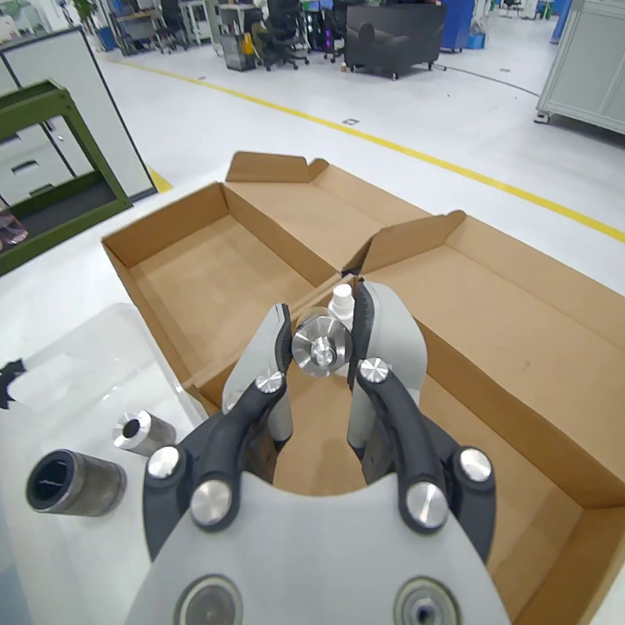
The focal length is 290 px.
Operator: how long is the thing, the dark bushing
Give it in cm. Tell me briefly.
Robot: Probably 8.2 centimetres.
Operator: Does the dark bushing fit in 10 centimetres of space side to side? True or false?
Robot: true
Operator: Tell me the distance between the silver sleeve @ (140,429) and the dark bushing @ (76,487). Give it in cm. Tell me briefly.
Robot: 6.3 centimetres
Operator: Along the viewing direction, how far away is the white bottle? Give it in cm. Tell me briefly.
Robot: Maybe 23.5 centimetres.
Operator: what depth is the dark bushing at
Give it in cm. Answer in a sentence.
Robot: That's 23.3 centimetres.
